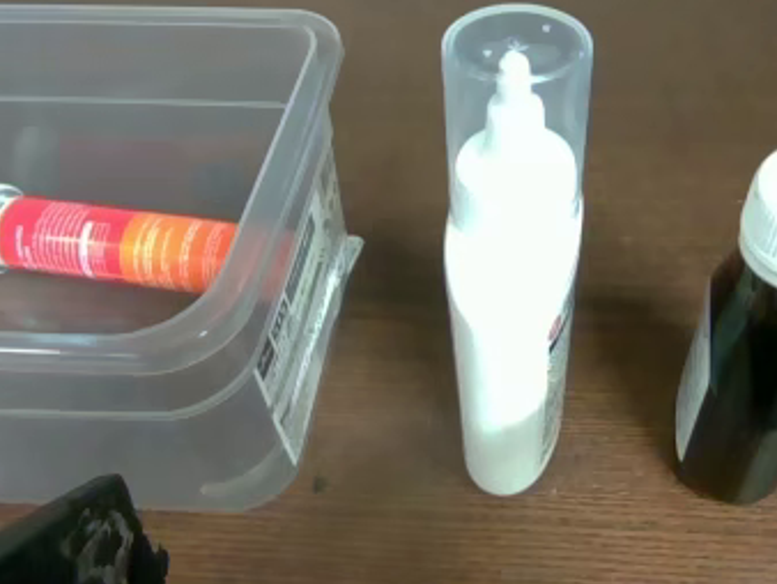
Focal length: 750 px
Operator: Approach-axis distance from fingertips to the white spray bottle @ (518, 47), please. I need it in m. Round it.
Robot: Something like 0.08 m.
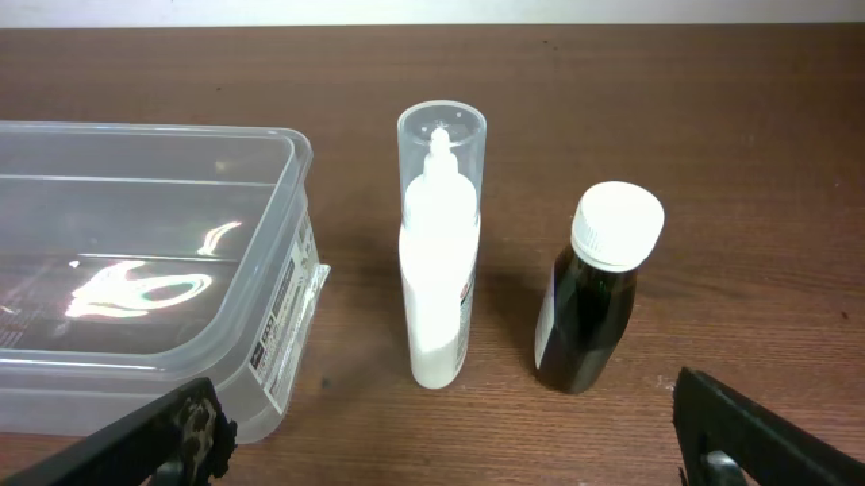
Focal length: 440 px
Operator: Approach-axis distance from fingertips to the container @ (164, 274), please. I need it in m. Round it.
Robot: Something like 0.18 m.
